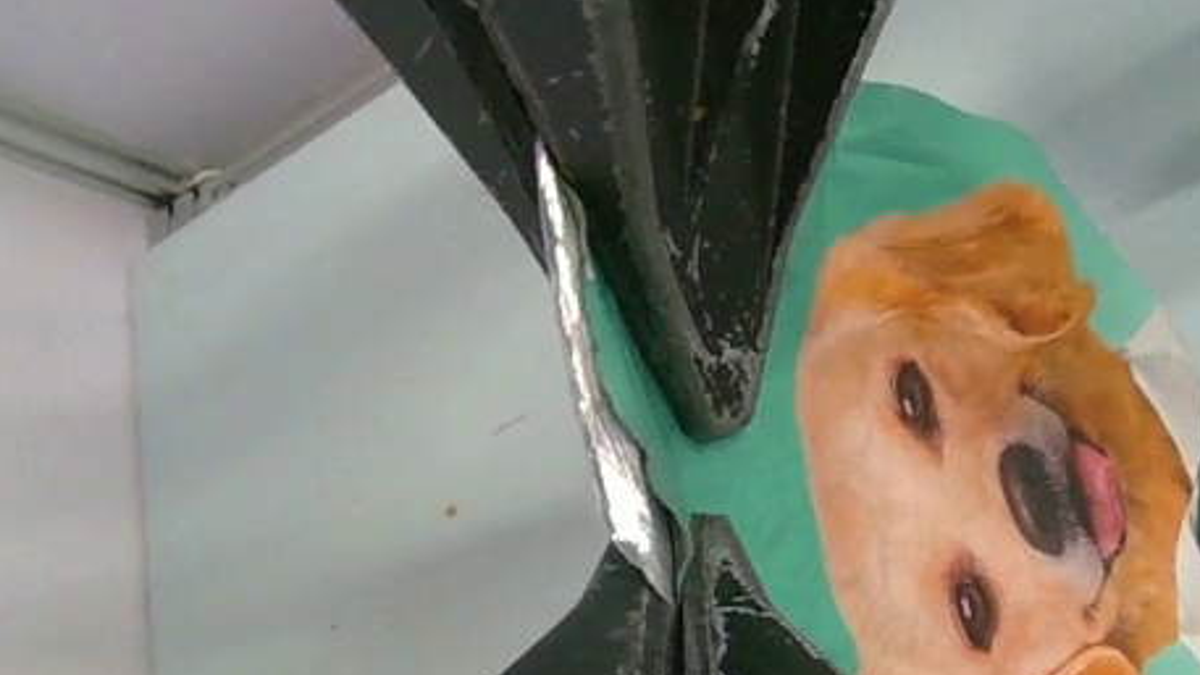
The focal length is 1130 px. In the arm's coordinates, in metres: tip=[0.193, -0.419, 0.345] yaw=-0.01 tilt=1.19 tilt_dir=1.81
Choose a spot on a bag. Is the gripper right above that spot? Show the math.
Bag: pixel (978, 418)
Spot straight below the gripper: (800, 563)
Error right in the image: about 0.019 m
Error up in the image: about 0.027 m
Image right, in the arm's axes = (cos(yaw), sin(yaw)) = (cos(-0.01), sin(-0.01)) = (1.000, -0.010)
Image up, in the arm's axes = (-sin(yaw), cos(yaw)) = (0.010, 1.000)
Move = error right * image right + error up * image up = 0.019 * (1.000, -0.010) + 0.027 * (0.010, 1.000) = (0.019, 0.027) m
Goal = tip + move = (0.193, -0.419) + (0.019, 0.027) = (0.212, -0.392) m
Length of the move = sqrt(0.019^2 + 0.027^2) = 0.033 m
Lined up (within 0.02 m)? 0.033 >= 0.02, so no
